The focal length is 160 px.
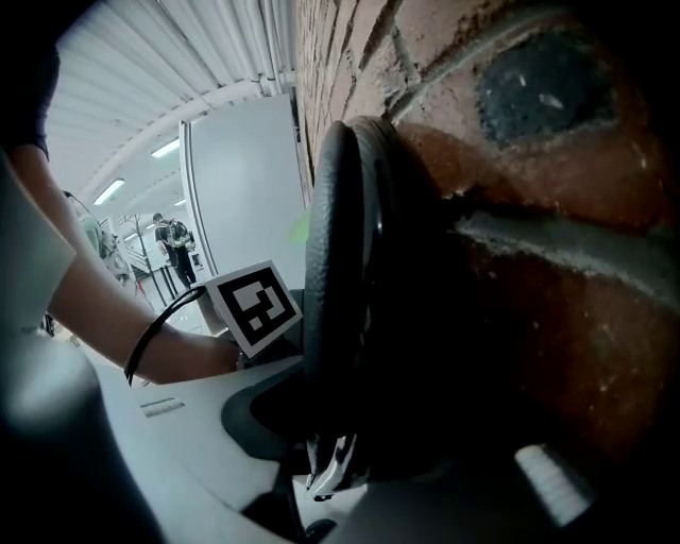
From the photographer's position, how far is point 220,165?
1.718 feet

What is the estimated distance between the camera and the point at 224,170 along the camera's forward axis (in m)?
0.537

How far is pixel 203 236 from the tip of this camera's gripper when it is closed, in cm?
84.2

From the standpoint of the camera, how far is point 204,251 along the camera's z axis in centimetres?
62.3

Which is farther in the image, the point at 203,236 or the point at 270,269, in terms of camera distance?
the point at 203,236

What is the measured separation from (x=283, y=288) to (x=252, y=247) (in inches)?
26.20

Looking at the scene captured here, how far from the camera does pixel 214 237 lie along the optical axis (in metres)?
0.625

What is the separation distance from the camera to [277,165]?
0.582 m

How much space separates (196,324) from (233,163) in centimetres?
186.8

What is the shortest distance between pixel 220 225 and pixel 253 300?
0.739 meters

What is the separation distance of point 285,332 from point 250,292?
0.043 m

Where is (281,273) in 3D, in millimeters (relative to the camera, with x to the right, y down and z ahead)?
(-287, -16, 750)

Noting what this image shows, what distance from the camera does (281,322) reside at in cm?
12.5

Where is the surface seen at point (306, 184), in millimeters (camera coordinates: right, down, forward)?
(-150, -411, 647)

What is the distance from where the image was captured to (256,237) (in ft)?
2.200

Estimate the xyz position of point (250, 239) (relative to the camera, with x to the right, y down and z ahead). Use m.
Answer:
(-0.411, -0.170, 0.667)

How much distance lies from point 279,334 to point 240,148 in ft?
2.689

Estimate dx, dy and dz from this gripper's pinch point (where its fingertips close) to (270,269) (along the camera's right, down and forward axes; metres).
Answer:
(-0.055, -0.060, 0.029)

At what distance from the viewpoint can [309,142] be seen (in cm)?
56.4

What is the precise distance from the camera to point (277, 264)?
0.732m

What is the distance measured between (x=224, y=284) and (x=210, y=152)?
841mm
